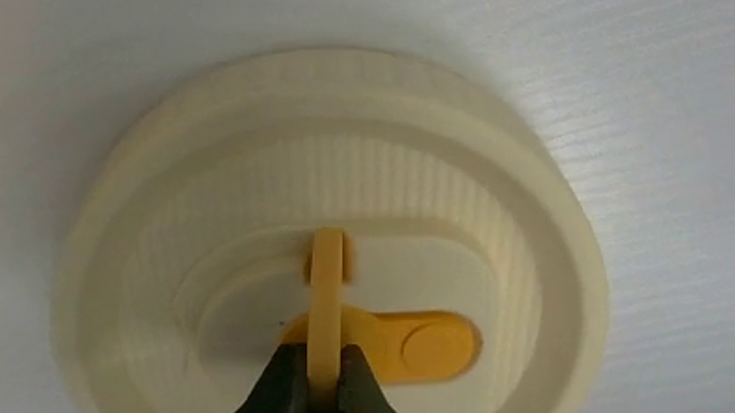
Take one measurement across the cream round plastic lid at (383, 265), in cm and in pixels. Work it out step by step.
Real size ≈ 10.7 cm
Endpoints: (62, 258), (603, 270)
Size in pixels = √((603 − 62)² + (270 − 258)²) = 541 px
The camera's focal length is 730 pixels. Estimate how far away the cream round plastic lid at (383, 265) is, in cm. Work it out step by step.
Distance from the camera = focal length × real size ÷ size in pixels = 730 × 10.7 ÷ 541 = 14.4 cm
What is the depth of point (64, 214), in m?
0.161
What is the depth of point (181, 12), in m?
0.138
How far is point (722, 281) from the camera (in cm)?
17.0
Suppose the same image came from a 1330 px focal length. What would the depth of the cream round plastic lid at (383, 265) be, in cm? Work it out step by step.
Distance from the camera = focal length × real size ÷ size in pixels = 1330 × 10.7 ÷ 541 = 26.3 cm
